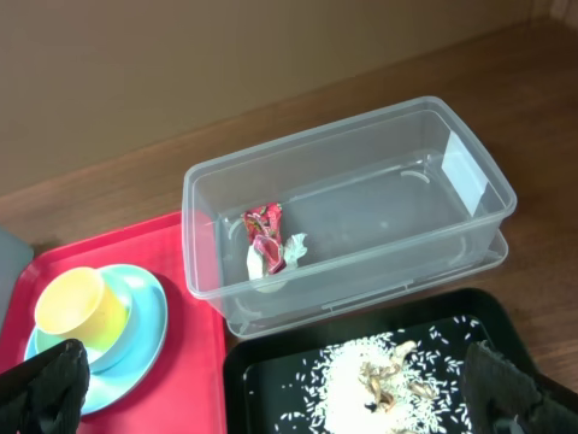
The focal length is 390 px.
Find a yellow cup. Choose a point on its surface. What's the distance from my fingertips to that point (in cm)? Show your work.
Where the fingertips would meet: at (273, 359), depth ≈ 9.5 cm
Yellow cup: at (81, 312), depth ≈ 40.0 cm
Forward = object depth − fingertip depth = 40.0 − 9.5 = 30.5 cm
Right of the fingertips ≈ -19.9 cm
Down from the fingertips ≈ 6.5 cm
Distance = √(forward² + right² + down²) = √(30.5² + (-19.9)² + 6.5²) = 37.0 cm
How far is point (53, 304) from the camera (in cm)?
41.1
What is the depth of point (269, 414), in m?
0.378
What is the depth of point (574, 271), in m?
0.395
